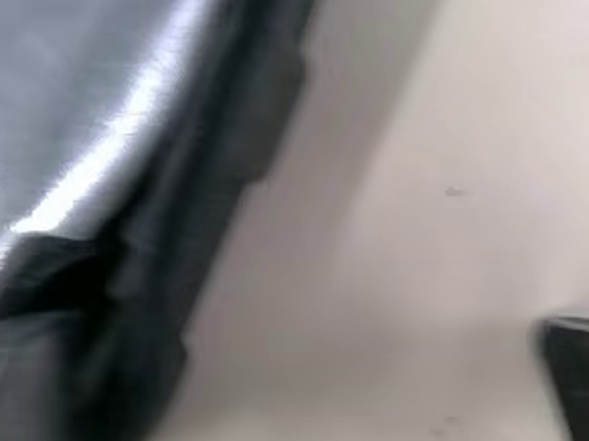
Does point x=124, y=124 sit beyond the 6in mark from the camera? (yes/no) No
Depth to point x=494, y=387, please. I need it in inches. 4.3
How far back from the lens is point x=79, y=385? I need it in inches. 3.8
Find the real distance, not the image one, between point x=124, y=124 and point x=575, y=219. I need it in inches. 2.4
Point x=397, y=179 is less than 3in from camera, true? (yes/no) No
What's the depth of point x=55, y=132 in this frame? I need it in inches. 3.9
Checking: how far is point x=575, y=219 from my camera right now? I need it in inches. 4.3
